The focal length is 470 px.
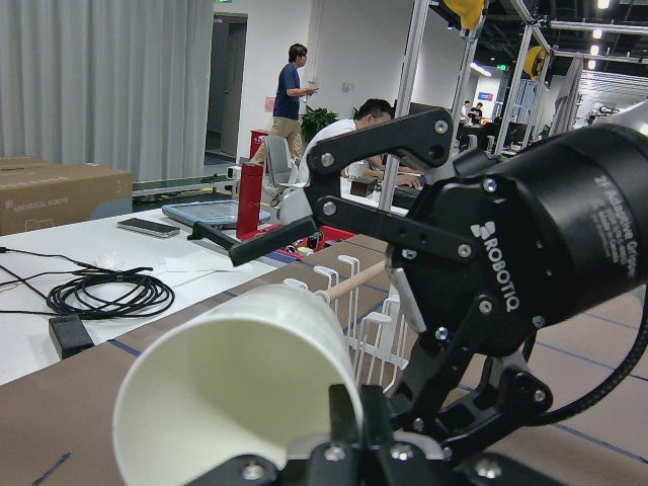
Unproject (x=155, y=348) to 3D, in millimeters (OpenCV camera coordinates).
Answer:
(-62, 38, 167)

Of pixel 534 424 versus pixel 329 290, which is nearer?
pixel 534 424

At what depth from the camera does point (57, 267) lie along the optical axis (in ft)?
3.346

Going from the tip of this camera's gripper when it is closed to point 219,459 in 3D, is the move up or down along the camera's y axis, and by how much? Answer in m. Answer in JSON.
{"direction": "down", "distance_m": 0.026}

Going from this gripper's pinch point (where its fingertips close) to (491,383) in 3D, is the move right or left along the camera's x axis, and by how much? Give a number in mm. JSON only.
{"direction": "right", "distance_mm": 61}

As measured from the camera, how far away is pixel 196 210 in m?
1.492

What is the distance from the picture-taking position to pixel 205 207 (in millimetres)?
1544

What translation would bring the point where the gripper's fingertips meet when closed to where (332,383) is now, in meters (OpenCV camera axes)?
(-0.010, 0.000, 0.035)

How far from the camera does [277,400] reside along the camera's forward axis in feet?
0.670

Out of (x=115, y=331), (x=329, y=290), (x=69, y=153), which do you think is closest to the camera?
(x=329, y=290)

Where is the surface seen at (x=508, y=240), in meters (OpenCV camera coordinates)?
(0.073, -0.001, 0.188)

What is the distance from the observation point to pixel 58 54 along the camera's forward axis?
10.489 feet

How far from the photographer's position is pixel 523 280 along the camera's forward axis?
0.190 meters

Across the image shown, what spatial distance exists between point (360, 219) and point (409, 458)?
9.3 centimetres

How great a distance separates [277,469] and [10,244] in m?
1.239

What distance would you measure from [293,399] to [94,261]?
1.018 metres

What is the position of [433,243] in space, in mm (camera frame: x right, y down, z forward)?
(41, 0, 184)

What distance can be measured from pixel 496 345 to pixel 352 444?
0.099 m

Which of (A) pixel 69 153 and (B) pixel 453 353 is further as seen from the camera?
(A) pixel 69 153

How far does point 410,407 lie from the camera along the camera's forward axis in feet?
0.650

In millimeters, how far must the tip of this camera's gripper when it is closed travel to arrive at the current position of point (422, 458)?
50

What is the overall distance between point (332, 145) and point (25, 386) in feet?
1.765

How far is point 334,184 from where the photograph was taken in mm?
186

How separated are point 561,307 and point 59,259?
112.3 centimetres

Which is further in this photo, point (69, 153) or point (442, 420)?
point (69, 153)

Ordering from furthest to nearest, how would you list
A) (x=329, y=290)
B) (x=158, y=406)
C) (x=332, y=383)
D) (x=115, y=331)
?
1. (x=115, y=331)
2. (x=329, y=290)
3. (x=332, y=383)
4. (x=158, y=406)

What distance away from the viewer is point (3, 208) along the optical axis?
238.1 centimetres
